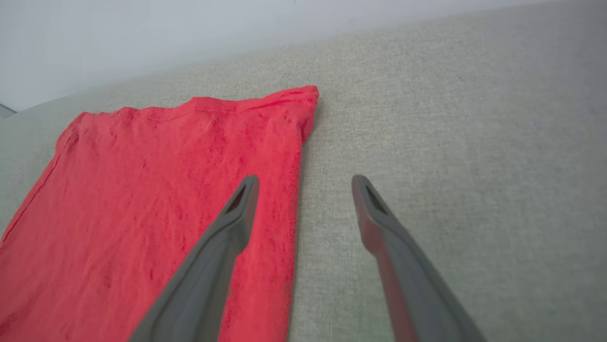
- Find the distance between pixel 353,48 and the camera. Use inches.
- Around 9.6 in.
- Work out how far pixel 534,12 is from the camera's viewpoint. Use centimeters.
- That's 22.2 cm.
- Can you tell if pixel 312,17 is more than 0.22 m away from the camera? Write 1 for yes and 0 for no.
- 1
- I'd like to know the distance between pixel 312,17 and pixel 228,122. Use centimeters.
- I get 30.8 cm.
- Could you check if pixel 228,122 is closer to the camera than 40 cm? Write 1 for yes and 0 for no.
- 1
